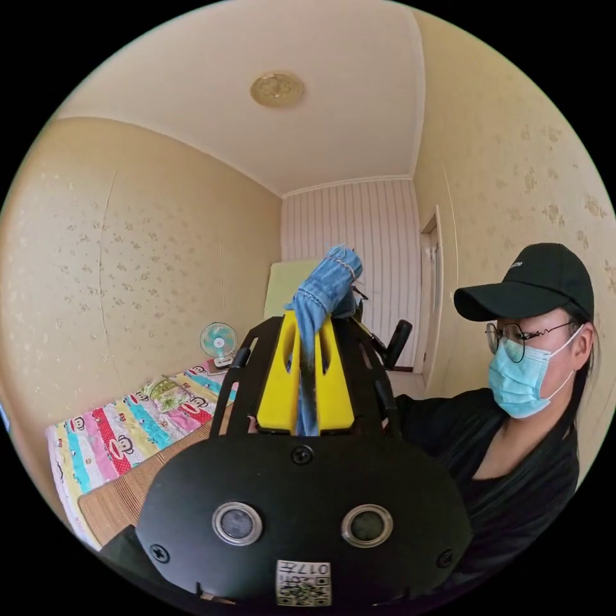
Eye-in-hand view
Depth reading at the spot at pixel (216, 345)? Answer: 162 centimetres.
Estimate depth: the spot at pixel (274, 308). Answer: It's about 269 centimetres away.
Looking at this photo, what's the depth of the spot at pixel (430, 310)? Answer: Close to 225 centimetres.
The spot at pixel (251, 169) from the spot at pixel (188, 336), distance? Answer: Estimated: 245 centimetres.
